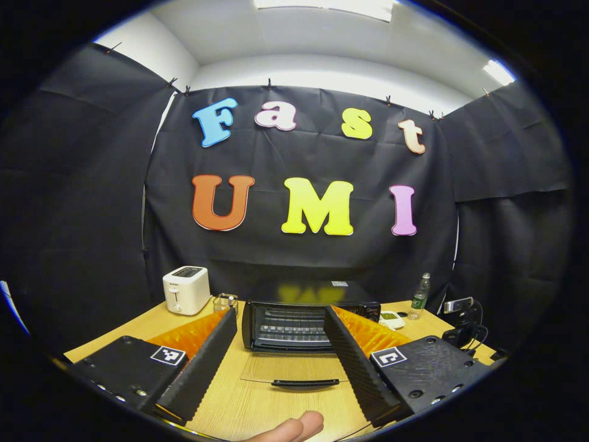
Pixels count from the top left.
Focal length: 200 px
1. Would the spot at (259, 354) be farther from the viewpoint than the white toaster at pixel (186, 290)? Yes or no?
no
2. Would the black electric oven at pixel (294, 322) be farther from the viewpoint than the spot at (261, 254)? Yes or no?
no
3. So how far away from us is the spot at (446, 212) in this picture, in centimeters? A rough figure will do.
87 cm
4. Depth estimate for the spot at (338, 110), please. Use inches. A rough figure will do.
37 in
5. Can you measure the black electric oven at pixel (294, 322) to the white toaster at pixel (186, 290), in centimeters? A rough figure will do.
36 cm
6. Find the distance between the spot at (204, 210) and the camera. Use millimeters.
842 mm
